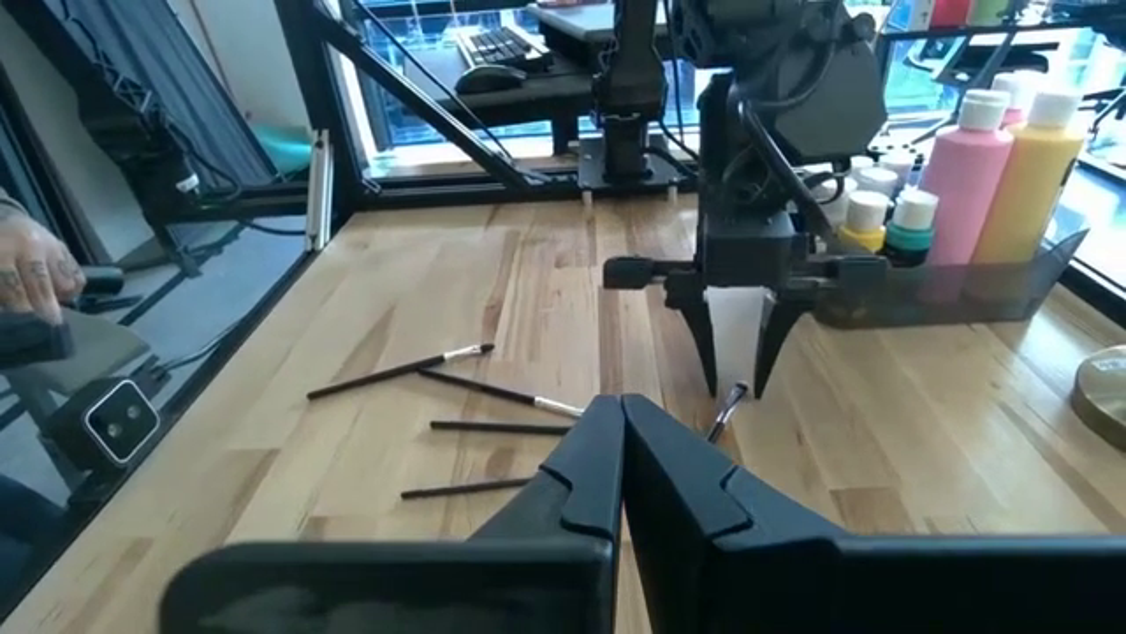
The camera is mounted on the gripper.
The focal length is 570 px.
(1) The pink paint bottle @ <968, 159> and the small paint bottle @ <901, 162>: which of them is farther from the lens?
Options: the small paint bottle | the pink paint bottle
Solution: the small paint bottle
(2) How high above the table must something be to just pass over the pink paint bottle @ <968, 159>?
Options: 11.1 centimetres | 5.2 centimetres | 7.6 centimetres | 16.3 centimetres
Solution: 16.3 centimetres
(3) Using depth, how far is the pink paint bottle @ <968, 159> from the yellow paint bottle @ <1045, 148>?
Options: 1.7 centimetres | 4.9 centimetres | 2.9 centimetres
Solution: 4.9 centimetres
